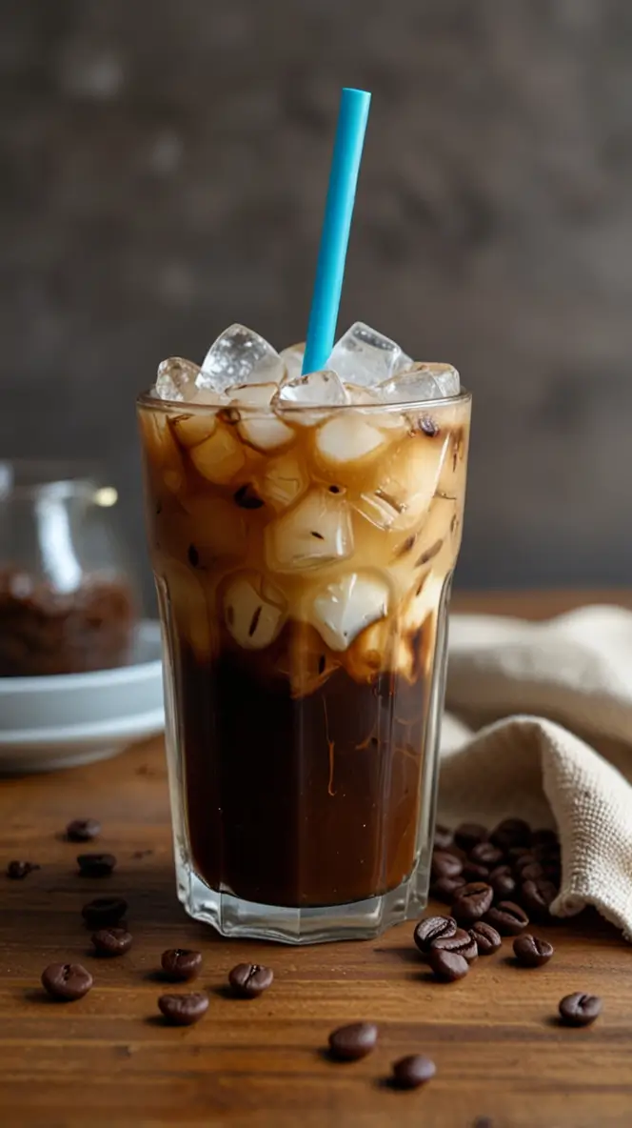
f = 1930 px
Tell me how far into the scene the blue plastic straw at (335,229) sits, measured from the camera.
It's roughly 50.6 cm from the lens.
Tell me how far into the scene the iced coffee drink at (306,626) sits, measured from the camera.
It's roughly 51.1 cm from the lens.
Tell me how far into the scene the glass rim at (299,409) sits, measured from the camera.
It's roughly 49.1 cm from the lens.
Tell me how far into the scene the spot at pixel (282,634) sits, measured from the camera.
It's roughly 51.2 cm from the lens.
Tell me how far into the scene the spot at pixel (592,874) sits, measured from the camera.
It's roughly 53.4 cm from the lens.
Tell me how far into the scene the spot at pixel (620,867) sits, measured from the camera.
It's roughly 54.0 cm from the lens.
